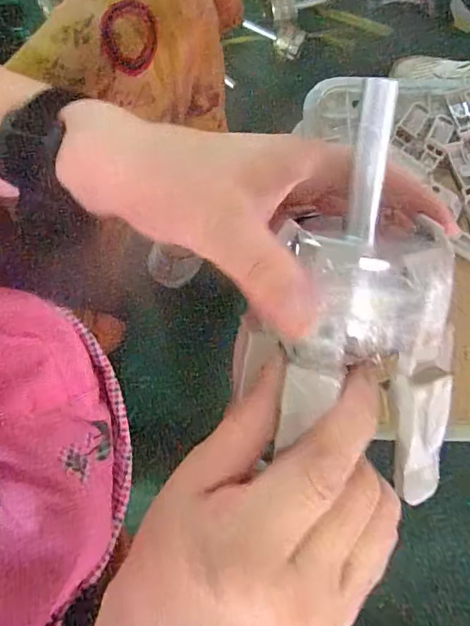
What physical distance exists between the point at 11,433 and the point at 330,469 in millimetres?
216

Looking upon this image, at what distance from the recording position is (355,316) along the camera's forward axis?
0.188m

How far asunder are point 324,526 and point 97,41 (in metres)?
0.304

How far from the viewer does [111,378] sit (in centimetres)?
40.2

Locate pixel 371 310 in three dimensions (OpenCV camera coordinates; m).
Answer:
(0.049, -0.004, 0.185)

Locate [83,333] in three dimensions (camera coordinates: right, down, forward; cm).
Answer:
(-11.8, 0.9, 38.8)

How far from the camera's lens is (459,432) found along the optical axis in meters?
0.473

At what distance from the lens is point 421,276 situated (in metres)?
0.178

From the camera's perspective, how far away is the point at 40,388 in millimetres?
340

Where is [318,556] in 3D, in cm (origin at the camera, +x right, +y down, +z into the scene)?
(2.6, 7.3, 18.1)

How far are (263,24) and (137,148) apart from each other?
69.2 cm

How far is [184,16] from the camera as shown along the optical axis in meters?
0.309

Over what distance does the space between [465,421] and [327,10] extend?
0.678 meters

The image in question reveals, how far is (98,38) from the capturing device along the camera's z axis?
29.6 centimetres

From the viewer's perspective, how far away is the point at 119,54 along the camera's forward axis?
0.304 m

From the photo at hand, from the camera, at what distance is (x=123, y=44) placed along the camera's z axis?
300 millimetres

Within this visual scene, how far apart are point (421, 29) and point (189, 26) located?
0.683 metres
